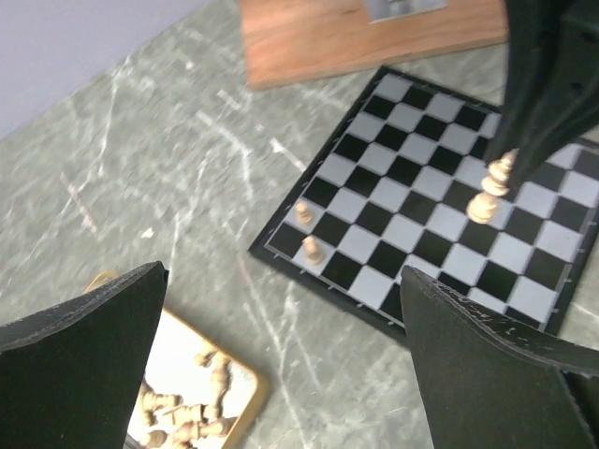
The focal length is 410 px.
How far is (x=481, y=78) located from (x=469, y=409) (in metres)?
0.486

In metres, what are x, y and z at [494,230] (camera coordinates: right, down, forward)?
(0.187, 0.006, 0.386)

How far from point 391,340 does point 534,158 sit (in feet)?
0.694

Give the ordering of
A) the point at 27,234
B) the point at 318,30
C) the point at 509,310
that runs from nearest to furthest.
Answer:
the point at 509,310 < the point at 27,234 < the point at 318,30

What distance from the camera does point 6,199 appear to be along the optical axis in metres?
0.498

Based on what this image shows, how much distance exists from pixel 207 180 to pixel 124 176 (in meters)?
0.108

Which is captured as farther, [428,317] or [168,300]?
[168,300]

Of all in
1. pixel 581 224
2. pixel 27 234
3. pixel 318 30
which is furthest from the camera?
pixel 318 30

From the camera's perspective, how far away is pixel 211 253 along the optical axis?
0.432 m

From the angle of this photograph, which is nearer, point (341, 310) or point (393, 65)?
point (341, 310)

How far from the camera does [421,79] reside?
47.5 cm

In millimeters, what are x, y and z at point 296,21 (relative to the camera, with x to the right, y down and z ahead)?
(-4, -273, 544)

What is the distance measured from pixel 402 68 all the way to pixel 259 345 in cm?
37.2

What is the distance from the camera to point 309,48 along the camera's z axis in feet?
1.714

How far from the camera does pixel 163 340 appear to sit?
1.305ft

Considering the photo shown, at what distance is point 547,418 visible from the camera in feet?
0.202

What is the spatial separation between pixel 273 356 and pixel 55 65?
1.553ft

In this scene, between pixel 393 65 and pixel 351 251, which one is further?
pixel 393 65

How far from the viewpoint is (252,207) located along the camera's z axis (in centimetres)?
44.9

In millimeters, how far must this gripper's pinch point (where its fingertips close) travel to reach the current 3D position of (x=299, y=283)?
247

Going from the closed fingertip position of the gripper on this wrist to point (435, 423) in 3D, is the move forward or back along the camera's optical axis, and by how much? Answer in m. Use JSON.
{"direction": "back", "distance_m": 0.038}

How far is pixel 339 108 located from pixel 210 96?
0.170 m

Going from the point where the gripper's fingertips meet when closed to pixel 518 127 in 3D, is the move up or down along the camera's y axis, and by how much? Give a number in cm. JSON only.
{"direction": "up", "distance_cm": 7.1}

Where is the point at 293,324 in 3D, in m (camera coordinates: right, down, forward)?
(-0.006, 0.096, 0.390)

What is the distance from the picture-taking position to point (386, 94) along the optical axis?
47.1 centimetres

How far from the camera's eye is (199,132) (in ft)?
1.652

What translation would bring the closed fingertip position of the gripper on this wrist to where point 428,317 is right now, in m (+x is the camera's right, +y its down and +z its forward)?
(0.044, 0.009, -0.032)
